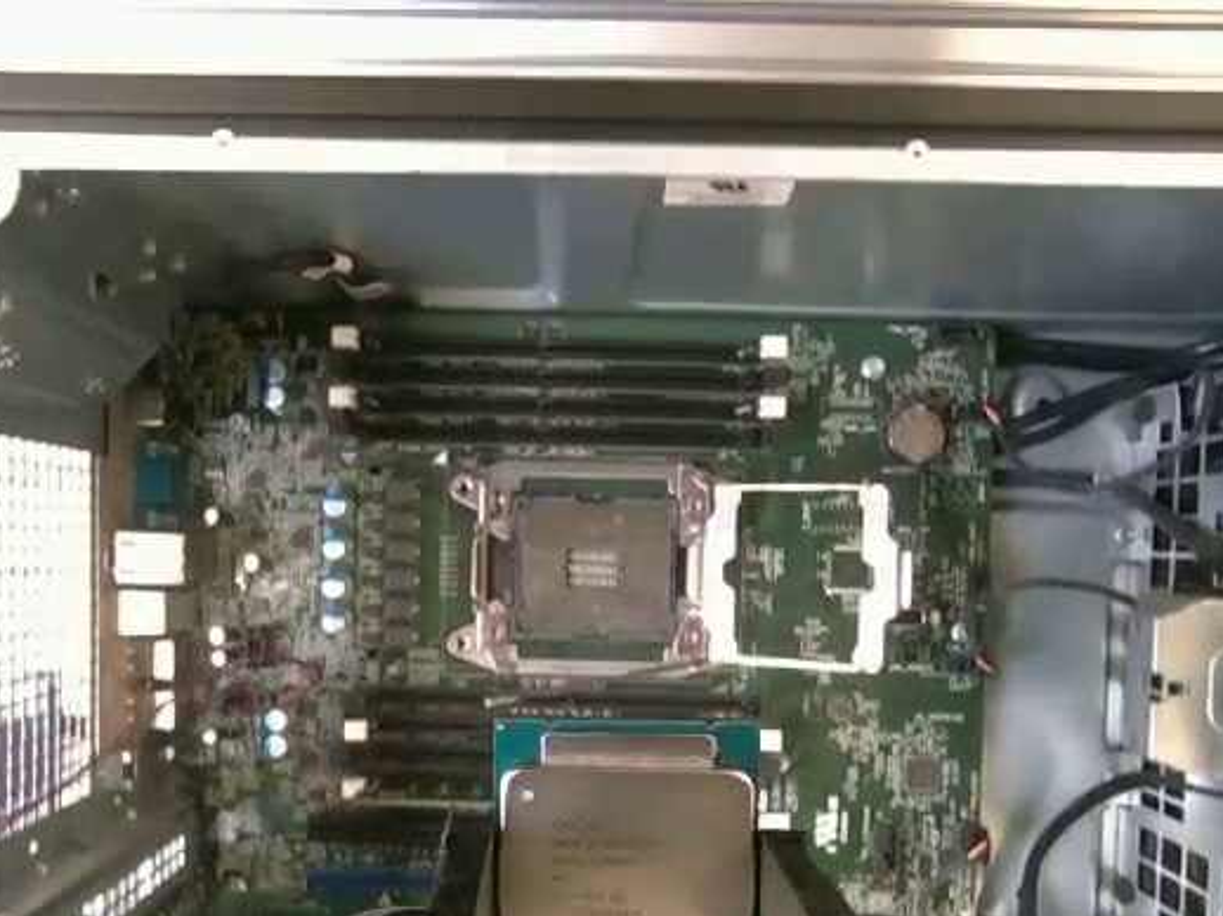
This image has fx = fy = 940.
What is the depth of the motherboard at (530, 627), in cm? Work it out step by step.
True size ≈ 27.6 cm
Edge pixels: (205, 626), (977, 629)
Size in pixels = √((977 - 205)² + (629 - 626)²) = 772 px
Distance from the camera = focal length · true size / size in pixels = 940 · 27.6 / 772 = 33.6 cm
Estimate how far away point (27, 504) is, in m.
0.26
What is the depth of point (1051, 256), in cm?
26.3
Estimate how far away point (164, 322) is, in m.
0.29
